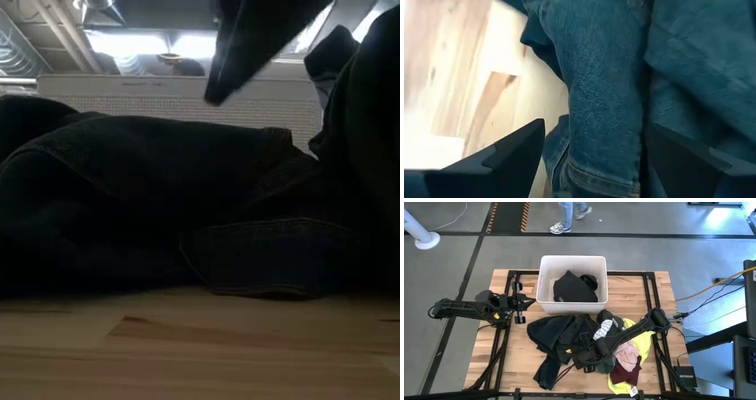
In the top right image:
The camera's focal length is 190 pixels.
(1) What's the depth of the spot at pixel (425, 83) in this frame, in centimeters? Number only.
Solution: 17.4
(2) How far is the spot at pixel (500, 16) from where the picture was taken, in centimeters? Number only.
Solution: 19.2
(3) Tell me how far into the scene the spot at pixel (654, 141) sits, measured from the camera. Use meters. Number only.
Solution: 0.098
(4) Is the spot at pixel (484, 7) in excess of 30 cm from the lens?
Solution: Nope.
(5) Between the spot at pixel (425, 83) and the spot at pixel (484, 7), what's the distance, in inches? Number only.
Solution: 3.5
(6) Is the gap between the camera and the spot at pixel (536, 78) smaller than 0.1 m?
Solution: Nope.
